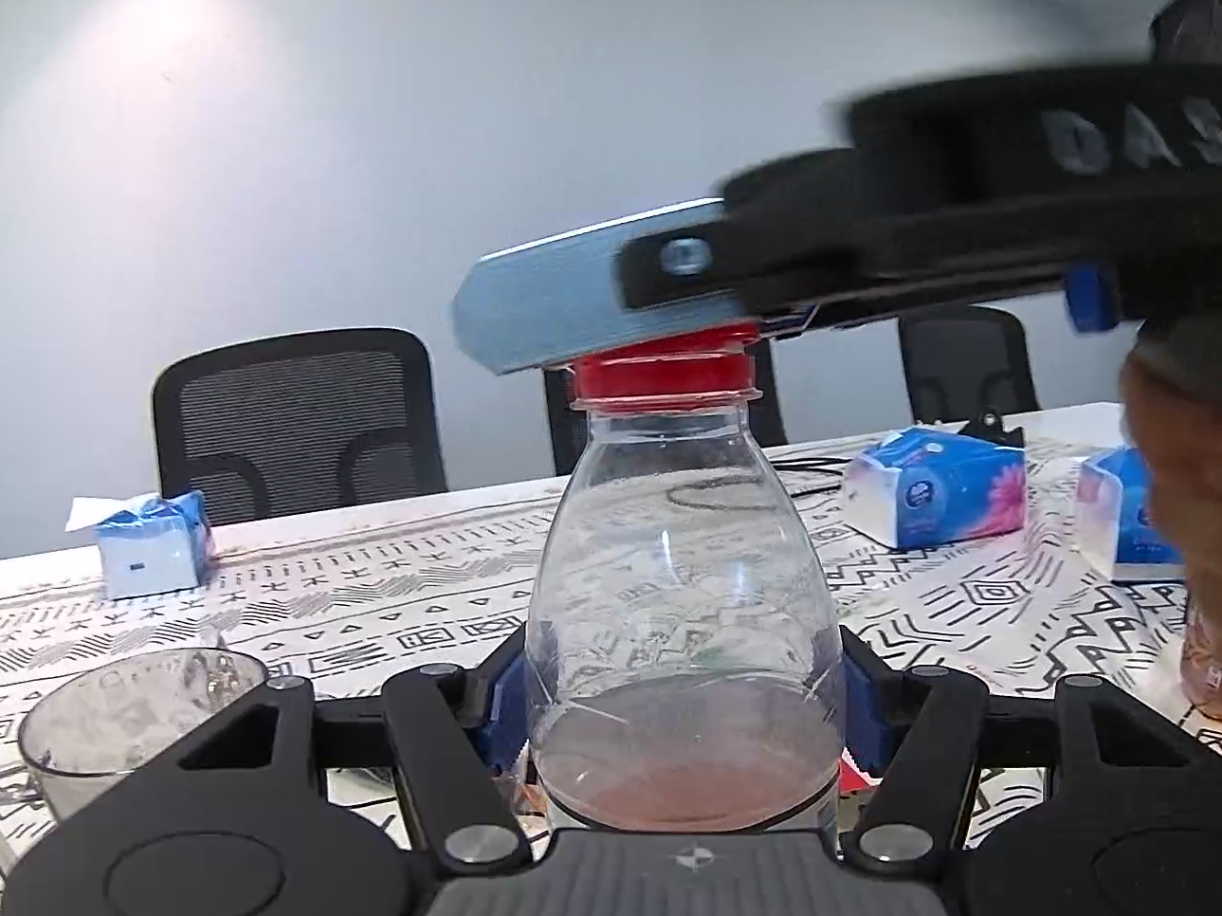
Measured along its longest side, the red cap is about 30 mm.
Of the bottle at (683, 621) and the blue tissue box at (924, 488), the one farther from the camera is the blue tissue box.
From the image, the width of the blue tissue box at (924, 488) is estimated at 100 mm.
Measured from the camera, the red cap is 113 mm away.
